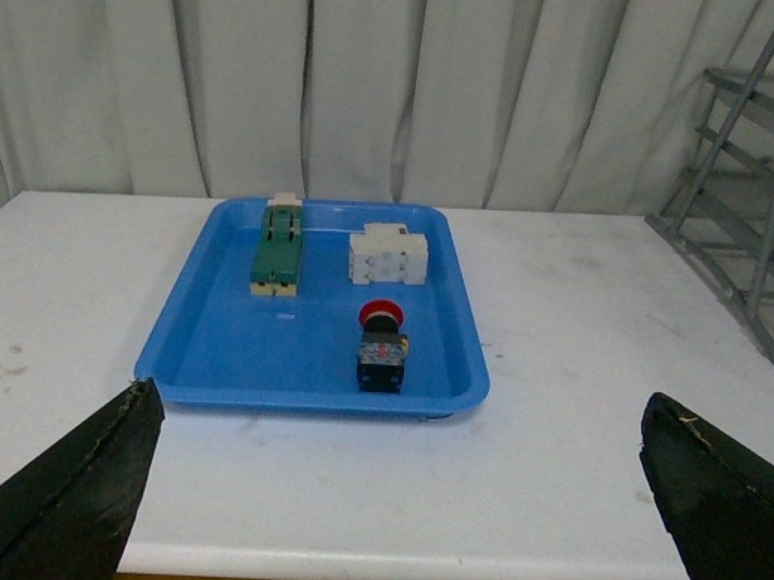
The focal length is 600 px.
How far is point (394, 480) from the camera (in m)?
0.398
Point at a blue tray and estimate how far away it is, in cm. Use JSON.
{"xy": [227, 346], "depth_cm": 51.0}
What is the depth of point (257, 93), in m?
0.657
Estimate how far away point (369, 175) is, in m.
0.709
